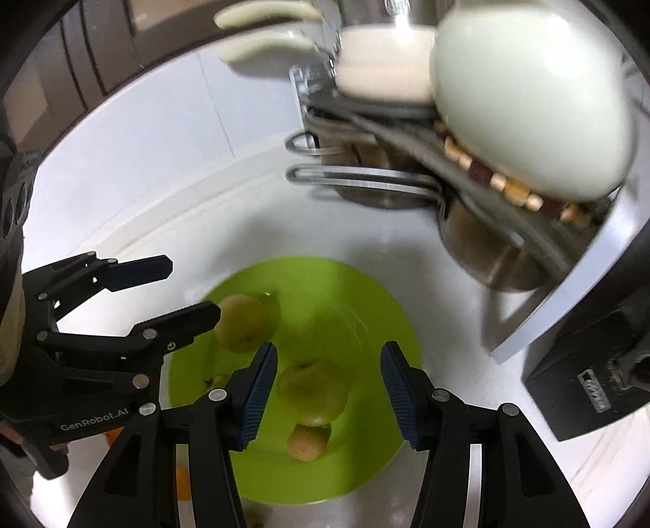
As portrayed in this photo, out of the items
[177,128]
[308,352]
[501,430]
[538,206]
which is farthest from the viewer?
[177,128]

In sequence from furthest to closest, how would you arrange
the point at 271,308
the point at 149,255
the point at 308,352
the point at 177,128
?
the point at 149,255
the point at 177,128
the point at 271,308
the point at 308,352

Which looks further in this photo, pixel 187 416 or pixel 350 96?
pixel 350 96

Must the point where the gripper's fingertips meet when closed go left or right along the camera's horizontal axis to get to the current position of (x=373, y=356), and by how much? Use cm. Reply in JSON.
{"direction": "right", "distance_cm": 3.4}

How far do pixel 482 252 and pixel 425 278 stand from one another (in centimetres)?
6.3

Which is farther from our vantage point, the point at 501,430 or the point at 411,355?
the point at 411,355

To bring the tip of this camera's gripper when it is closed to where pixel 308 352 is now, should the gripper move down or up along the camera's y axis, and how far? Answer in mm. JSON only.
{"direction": "down", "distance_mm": 25}

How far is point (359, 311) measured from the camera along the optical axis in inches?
8.23

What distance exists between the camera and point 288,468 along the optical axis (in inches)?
5.61

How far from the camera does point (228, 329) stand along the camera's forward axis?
17.8 centimetres

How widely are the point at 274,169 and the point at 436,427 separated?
417 millimetres

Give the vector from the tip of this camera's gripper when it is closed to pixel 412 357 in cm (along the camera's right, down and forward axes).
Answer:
(6.1, 2.2, 4.4)

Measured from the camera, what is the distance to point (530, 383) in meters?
0.146

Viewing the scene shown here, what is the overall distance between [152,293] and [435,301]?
0.336m

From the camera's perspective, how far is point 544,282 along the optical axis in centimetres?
18.2

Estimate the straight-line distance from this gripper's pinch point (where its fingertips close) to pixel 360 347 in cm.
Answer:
7.6

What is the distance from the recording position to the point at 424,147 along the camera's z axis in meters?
0.150

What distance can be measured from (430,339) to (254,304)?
0.149 m

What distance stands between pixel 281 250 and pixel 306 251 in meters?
0.029

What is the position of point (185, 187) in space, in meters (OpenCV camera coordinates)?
(-0.231, -0.147, 0.335)

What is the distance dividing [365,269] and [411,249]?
0.185 ft

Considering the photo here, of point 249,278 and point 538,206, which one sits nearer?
point 538,206

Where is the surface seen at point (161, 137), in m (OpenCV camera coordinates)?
(-0.251, -0.212, 0.268)

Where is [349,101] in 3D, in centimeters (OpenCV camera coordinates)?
(2.2, -18.3, 21.1)

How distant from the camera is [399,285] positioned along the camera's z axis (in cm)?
23.4

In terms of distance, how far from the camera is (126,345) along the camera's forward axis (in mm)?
77

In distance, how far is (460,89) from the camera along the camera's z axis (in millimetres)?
91
